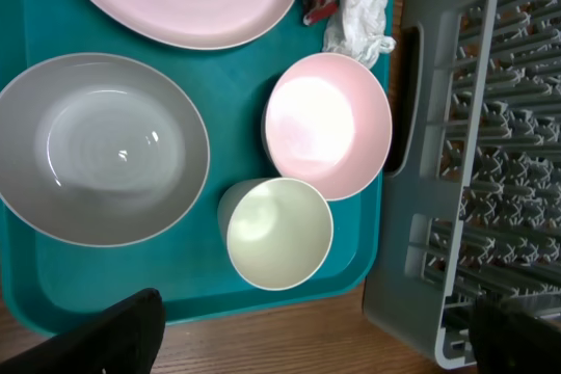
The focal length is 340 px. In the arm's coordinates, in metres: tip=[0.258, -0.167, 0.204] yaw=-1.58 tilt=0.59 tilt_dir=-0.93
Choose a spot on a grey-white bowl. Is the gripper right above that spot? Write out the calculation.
Grey-white bowl: pixel (97, 143)
Going straight down, the gripper lands at: (198, 202)
Error right in the picture ≈ -0.069 m
Error up in the picture ≈ 0.047 m
Picture right, in the arm's axes = (cos(yaw), sin(yaw)) = (cos(-1.58), sin(-1.58)) = (-0.009, -1.000)
Picture up, in the arm's axes = (-sin(yaw), cos(yaw)) = (1.000, -0.009)
Move = error right × picture right + error up × picture up = -0.069 × (-0.009, -1.000) + 0.047 × (1.000, -0.009) = (0.048, 0.069) m
Target = tip + move = (0.258, -0.167) + (0.048, 0.069) = (0.306, -0.098) m
Distance to move = √(0.048² + 0.069²) = 0.084 m
Lined up (within 0.02 m)? 0.084 ≥ 0.02, so no
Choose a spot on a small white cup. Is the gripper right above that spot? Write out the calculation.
Small white cup: pixel (274, 213)
Going straight down, the gripper lands at: (198, 202)
Error right in the picture ≈ 0.064 m
Error up in the picture ≈ -0.012 m
Picture right, in the arm's axes = (cos(yaw), sin(yaw)) = (cos(-1.58), sin(-1.58)) = (-0.009, -1.000)
Picture up, in the arm's axes = (-sin(yaw), cos(yaw)) = (1.000, -0.009)
Move = error right × picture right + error up × picture up = 0.064 × (-0.009, -1.000) + (-0.012) × (1.000, -0.009) = (-0.013, -0.064) m
Target = tip + move = (0.258, -0.167) + (-0.013, -0.064) = (0.245, -0.231) m
Distance to move = √((-0.013)² + (-0.064)²) = 0.065 m
Lined up (within 0.02 m)? 0.065 ≥ 0.02, so no
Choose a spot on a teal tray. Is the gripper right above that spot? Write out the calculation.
Teal tray: pixel (64, 279)
Going straight down, the gripper lands at: (198, 202)
Error right in the picture ≈ -0.095 m
Error up in the picture ≈ -0.052 m
Picture right, in the arm's axes = (cos(yaw), sin(yaw)) = (cos(-1.58), sin(-1.58)) = (-0.009, -1.000)
Picture up, in the arm's axes = (-sin(yaw), cos(yaw)) = (1.000, -0.009)
Move = error right × picture right + error up × picture up = -0.095 × (-0.009, -1.000) + (-0.052) × (1.000, -0.009) = (-0.051, 0.095) m
Target = tip + move = (0.258, -0.167) + (-0.051, 0.095) = (0.207, -0.072) m
Distance to move = √((-0.051)² + 0.095²) = 0.108 m
Lined up (within 0.02 m)? 0.108 ≥ 0.02, so no
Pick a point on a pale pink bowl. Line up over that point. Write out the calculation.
Pale pink bowl: pixel (328, 115)
Going straight down, the gripper lands at: (198, 202)
Error right in the picture ≈ 0.120 m
Error up in the picture ≈ 0.077 m
Picture right, in the arm's axes = (cos(yaw), sin(yaw)) = (cos(-1.58), sin(-1.58)) = (-0.009, -1.000)
Picture up, in the arm's axes = (-sin(yaw), cos(yaw)) = (1.000, -0.009)
Move = error right × picture right + error up × picture up = 0.120 × (-0.009, -1.000) + 0.077 × (1.000, -0.009) = (0.076, -0.121) m
Target = tip + move = (0.258, -0.167) + (0.076, -0.121) = (0.334, -0.288) m
Distance to move = √(0.076² + (-0.121)²) = 0.143 m
Lined up already (within 0.02 m)? 0.143 ≥ 0.02, so no
